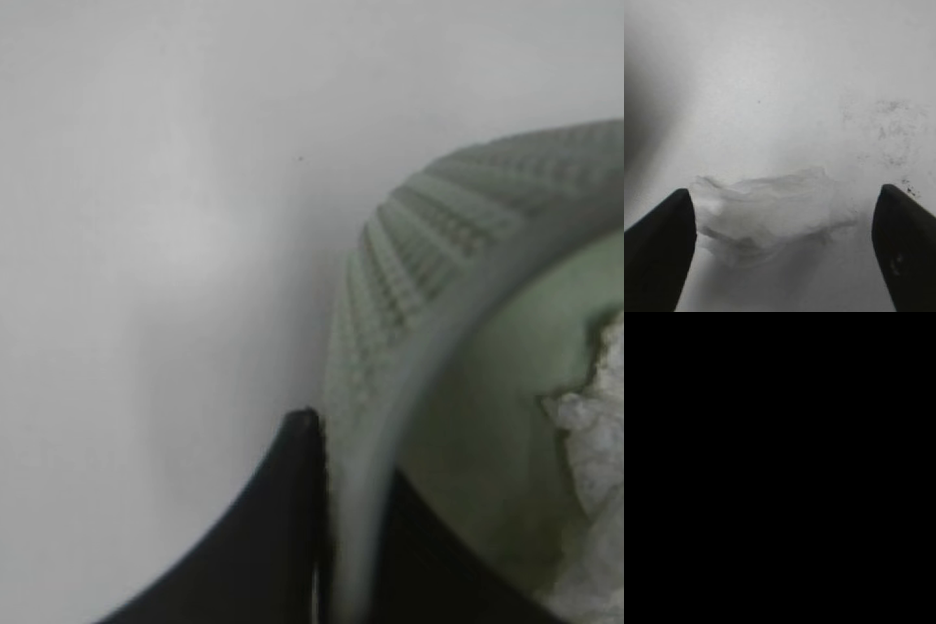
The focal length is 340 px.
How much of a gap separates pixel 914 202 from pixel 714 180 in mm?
94

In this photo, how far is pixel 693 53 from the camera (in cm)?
16.6

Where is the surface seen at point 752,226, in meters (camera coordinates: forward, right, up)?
(0.160, -0.013, -0.032)

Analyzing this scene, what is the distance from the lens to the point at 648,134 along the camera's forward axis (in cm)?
16.6

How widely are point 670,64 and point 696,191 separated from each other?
0.06 meters

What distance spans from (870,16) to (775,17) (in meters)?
0.05

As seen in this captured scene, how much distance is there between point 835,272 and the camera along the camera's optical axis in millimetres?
164

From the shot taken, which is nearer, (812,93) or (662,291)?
(662,291)

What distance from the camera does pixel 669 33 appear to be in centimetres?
16.6

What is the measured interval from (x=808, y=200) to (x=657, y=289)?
8.6cm

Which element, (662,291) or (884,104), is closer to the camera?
(662,291)

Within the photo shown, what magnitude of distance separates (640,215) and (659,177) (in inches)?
0.77

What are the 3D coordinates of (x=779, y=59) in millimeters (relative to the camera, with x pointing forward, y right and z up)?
(165, 0, 47)

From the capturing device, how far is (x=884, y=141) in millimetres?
164

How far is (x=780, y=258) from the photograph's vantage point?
16.4 cm

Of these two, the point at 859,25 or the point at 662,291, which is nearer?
the point at 662,291

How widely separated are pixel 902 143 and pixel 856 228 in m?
0.05

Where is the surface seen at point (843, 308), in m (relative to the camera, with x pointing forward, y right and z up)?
(0.164, 0.030, -0.071)

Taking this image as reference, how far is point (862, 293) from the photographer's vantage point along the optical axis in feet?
0.54

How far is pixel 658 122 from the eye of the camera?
16.6 centimetres

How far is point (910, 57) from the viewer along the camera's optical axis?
0.17 meters
